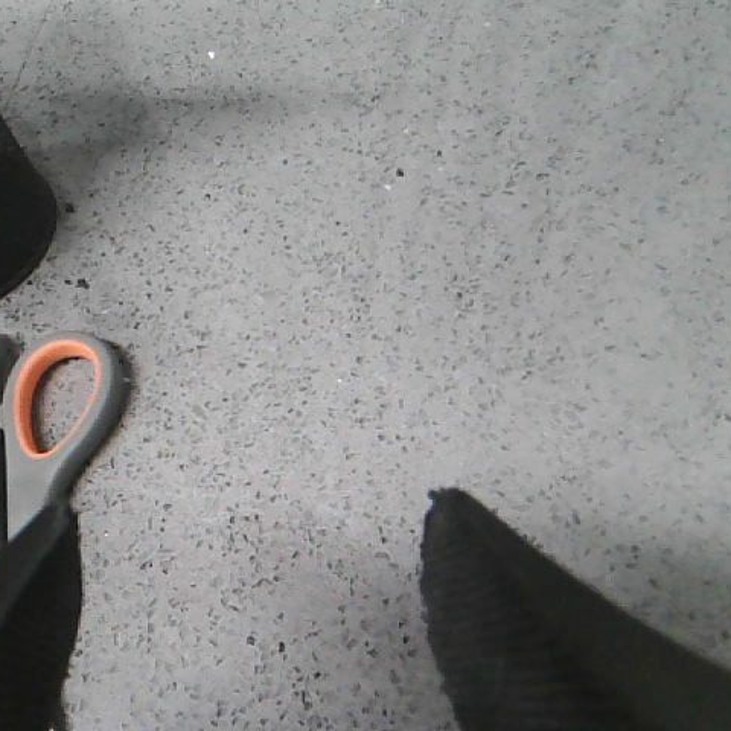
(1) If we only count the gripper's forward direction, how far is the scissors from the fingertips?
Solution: 11.3 centimeters forward.
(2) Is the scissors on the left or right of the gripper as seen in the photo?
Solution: Should be left.
